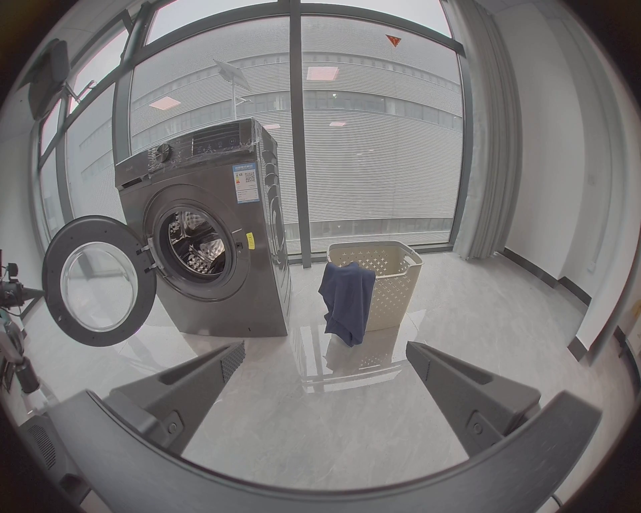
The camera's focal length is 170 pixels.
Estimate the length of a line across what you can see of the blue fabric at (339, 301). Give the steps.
Physical span ≈ 17.5 cm
Edge pixels: (323, 298), (369, 307)
Span in the image = √((369 − 323)² + (307 − 298)²) = 47 px
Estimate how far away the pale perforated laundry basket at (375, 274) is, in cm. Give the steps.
Physical span ≈ 41.6 cm
Edge pixels: (374, 241), (378, 329)
Span in the image = √((378 − 374)² + (329 − 241)²) = 88 px
Depth = focal length × physical span / span in the image = 170 × 41.6 / 88 = 80.4 cm
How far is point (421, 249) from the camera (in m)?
1.47
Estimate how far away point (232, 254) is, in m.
0.54
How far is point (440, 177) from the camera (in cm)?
126.3
